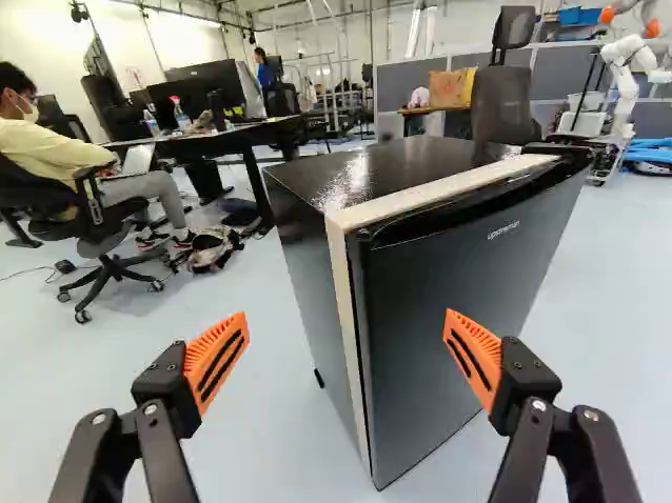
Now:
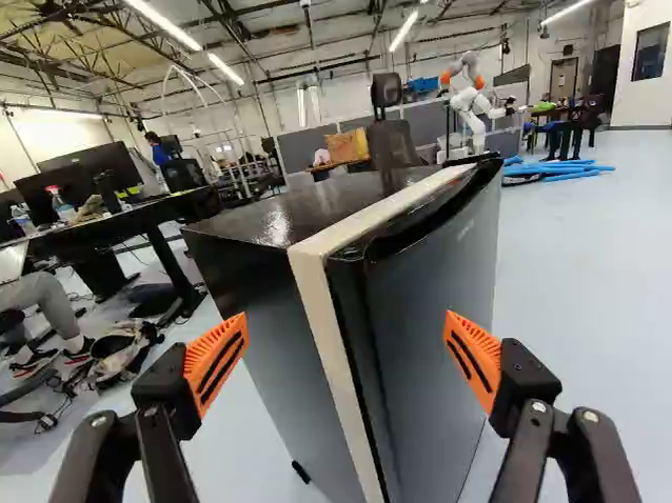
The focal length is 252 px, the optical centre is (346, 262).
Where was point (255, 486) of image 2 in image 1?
[284, 375]
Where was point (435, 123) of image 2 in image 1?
[576, 73]
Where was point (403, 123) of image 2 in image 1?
[524, 72]
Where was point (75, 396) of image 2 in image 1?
[177, 272]
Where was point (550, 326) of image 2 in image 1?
[605, 347]
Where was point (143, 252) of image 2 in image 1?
[238, 168]
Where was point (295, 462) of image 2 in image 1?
[316, 370]
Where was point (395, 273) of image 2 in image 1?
[399, 256]
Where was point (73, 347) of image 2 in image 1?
[180, 236]
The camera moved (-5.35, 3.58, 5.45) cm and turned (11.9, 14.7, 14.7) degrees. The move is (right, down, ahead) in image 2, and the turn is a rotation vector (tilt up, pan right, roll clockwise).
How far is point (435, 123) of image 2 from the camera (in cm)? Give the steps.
Match in image 1: (576, 73)
Lens distortion: too large to triangulate
Estimated depth: about 363.8 cm
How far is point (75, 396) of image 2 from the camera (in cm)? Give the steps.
Match in image 1: (177, 272)
Lens distortion: too large to triangulate
Estimated depth: about 130.7 cm
